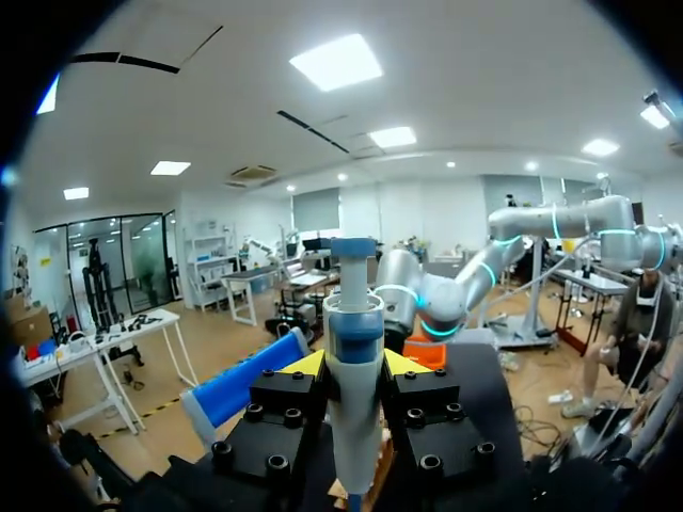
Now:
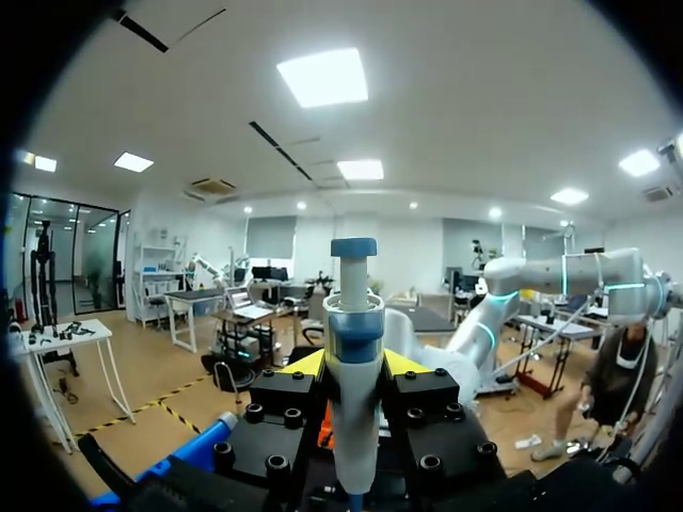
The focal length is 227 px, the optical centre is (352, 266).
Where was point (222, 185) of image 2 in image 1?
[261, 170]
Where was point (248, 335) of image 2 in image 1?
[304, 302]
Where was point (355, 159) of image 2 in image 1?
[386, 129]
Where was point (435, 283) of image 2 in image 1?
[481, 239]
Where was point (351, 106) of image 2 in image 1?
[369, 83]
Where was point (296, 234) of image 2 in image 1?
[341, 204]
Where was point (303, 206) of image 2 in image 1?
[344, 177]
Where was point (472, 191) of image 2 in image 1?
[504, 146]
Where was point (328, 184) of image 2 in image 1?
[364, 153]
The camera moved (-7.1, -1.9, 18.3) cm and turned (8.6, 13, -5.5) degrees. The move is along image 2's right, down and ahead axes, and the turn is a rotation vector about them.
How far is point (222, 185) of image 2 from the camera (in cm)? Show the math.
Same point in image 1: (261, 170)
Lens distortion: too large to triangulate
Depth by eye: about 336.8 cm
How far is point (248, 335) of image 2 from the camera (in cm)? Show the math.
Same point in image 1: (304, 302)
Lens distortion: too large to triangulate
Depth by eye: about 257.5 cm
